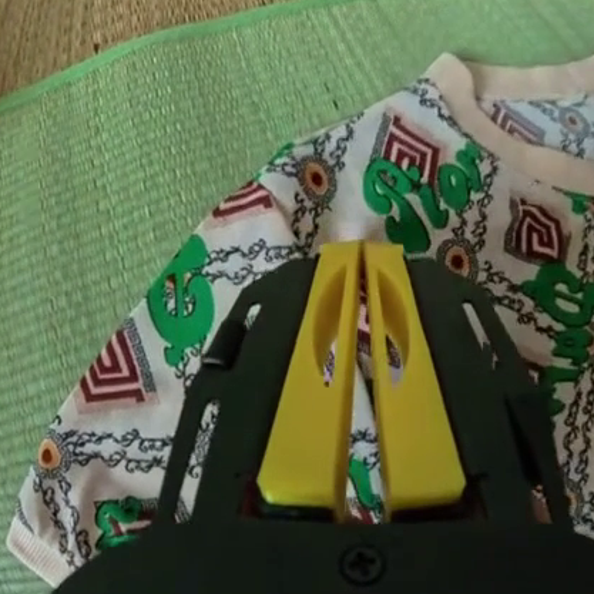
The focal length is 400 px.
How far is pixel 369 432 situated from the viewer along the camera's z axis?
0.166 m

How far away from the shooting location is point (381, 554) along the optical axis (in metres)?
0.050

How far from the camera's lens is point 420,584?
4.6cm

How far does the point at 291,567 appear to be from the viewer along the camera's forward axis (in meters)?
0.050

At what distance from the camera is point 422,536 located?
51mm

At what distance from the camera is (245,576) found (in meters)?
0.050
